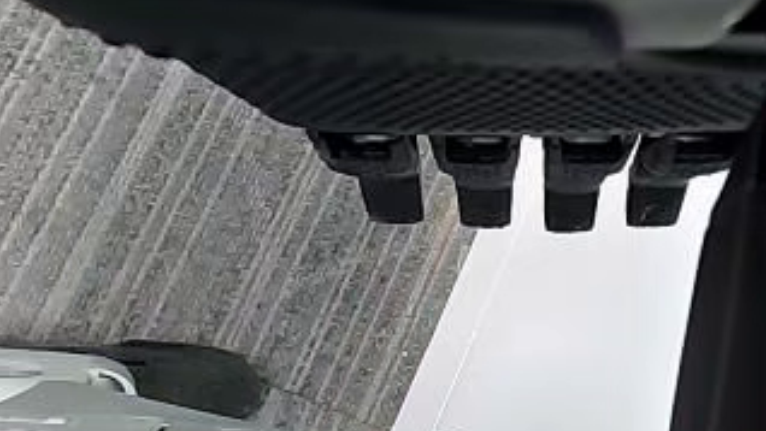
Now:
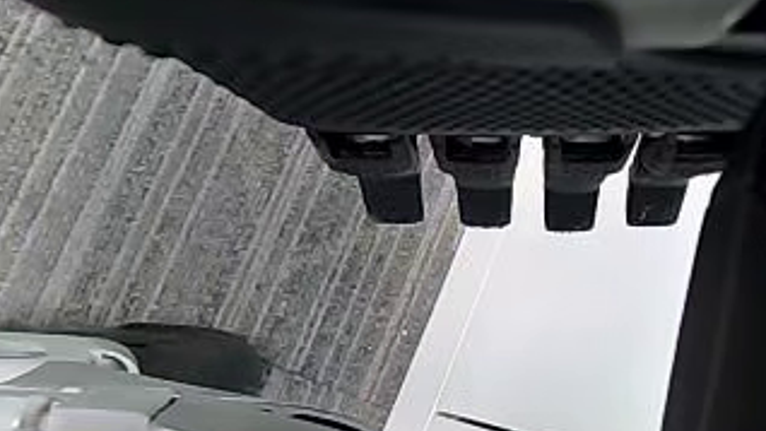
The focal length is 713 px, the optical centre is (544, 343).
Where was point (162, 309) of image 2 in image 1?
[162, 326]
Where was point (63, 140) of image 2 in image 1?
[69, 157]
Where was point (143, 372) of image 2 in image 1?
[139, 392]
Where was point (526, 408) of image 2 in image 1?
out of view
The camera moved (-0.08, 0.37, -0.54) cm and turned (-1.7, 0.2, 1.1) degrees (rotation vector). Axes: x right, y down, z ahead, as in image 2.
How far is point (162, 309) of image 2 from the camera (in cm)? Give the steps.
Match in image 1: (162, 326)
Lens distortion: small
With the camera's turn undone = (162, 326) rotated by (1.7, -0.2, -1.1) degrees = (158, 312)
Shift in x = 158 - 162 = -4 px, too small to triangulate
Depth by eye ≈ 56.4 cm
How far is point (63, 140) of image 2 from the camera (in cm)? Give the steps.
Match in image 1: (69, 157)
Lens distortion: small
With the camera's turn undone = (69, 157) rotated by (1.7, -0.2, -1.1) degrees = (58, 143)
Shift in x = 58 - 63 = -5 px, too small to triangulate
Depth by eye ≈ 52.5 cm
